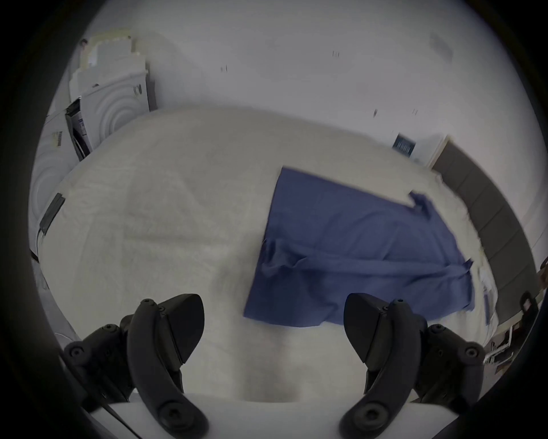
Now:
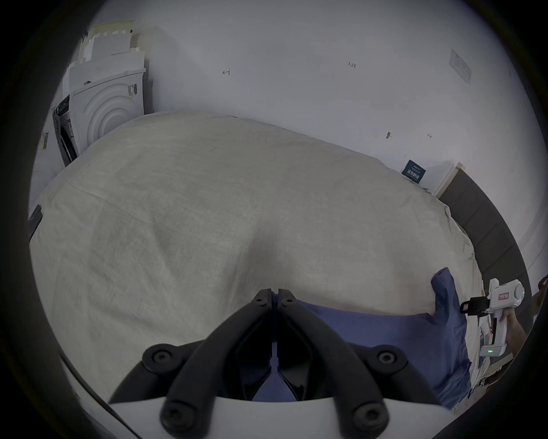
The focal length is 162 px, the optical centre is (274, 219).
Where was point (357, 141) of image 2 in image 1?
[347, 119]
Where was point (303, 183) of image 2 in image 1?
[297, 149]
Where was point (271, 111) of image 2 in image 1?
[267, 99]
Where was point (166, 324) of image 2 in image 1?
[195, 236]
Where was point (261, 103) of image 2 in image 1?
[257, 93]
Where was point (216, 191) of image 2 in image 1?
[229, 155]
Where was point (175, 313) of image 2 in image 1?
[203, 227]
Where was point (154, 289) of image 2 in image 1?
[186, 215]
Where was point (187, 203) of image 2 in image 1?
[208, 163]
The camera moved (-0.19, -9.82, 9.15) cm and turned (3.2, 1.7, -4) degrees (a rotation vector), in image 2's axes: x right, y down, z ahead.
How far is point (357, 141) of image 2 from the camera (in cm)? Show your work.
Same point in image 1: (347, 119)
Lens distortion: too large to triangulate
Depth ≈ 77.4 cm
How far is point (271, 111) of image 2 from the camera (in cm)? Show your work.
Same point in image 1: (267, 99)
Lens distortion: too large to triangulate
Depth ≈ 76.9 cm
